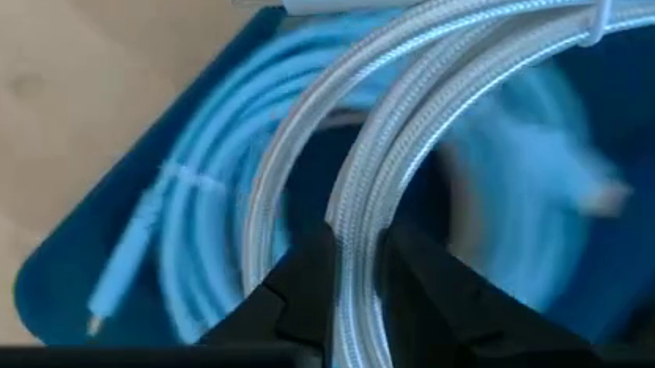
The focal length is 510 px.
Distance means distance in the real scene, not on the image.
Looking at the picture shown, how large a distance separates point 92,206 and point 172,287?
5.0cm

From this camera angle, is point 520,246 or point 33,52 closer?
point 33,52

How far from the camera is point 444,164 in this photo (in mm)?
236

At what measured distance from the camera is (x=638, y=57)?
247mm

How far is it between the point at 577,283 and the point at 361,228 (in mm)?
201

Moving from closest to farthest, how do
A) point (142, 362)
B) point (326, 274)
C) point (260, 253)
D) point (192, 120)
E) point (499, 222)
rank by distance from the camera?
point (142, 362), point (326, 274), point (260, 253), point (192, 120), point (499, 222)

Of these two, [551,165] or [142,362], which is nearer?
[142,362]

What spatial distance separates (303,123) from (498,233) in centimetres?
16.6

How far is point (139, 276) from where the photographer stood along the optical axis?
0.221 meters

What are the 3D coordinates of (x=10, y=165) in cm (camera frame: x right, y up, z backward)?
(-14.2, 0.8, -21.9)

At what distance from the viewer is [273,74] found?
0.697 feet

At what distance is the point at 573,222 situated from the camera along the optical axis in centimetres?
25.0

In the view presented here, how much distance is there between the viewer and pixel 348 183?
0.099 m

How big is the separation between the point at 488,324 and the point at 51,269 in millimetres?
211

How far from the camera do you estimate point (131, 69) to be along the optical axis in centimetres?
22.4

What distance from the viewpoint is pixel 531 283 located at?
246 mm

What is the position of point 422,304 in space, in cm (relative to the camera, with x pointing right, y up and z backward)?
(1.3, -1.7, -7.3)

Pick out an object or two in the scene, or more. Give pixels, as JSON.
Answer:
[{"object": "coiled white braided cable", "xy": [474, 8]}, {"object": "light-blue cable", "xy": [199, 236]}]
